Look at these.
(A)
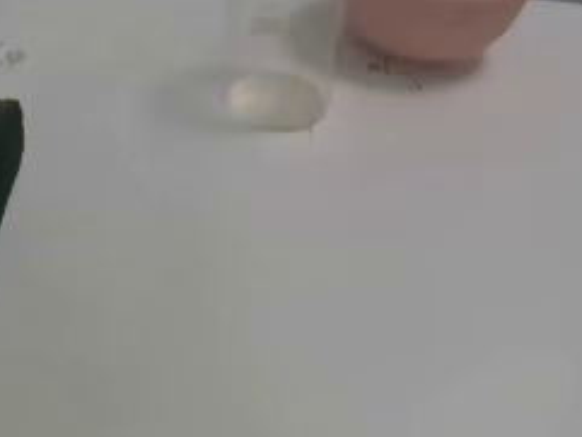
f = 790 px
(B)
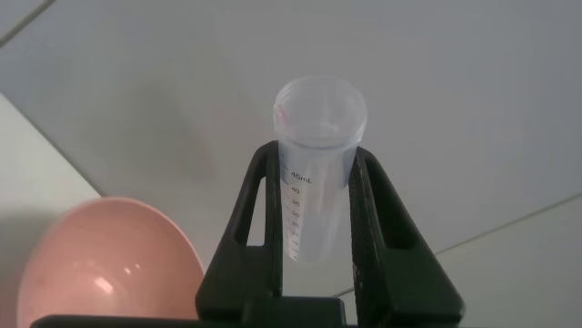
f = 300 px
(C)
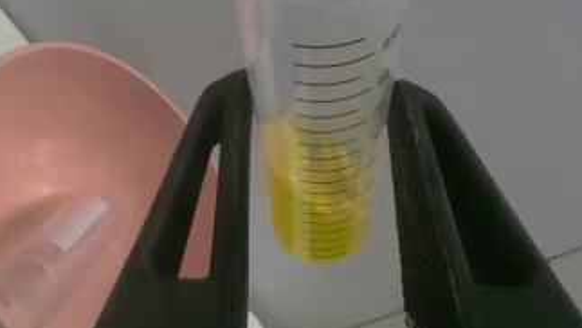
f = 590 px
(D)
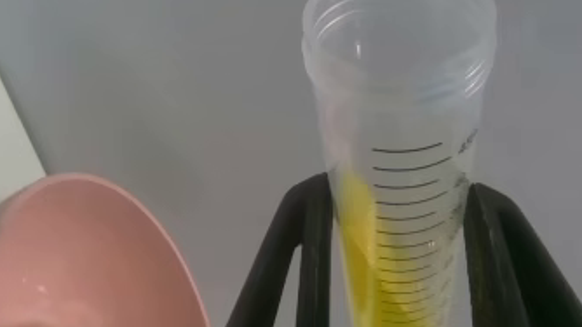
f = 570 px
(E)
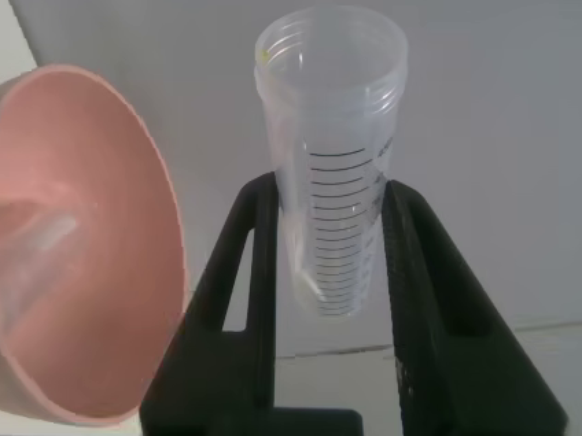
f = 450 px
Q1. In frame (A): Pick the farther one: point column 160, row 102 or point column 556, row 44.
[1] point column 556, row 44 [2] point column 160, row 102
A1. 1

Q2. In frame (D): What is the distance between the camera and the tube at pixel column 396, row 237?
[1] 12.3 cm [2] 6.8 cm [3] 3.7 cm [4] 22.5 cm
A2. 1

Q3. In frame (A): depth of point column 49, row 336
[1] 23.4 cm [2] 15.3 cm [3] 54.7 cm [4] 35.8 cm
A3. 4

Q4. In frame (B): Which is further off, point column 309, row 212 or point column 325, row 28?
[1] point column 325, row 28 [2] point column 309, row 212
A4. 1

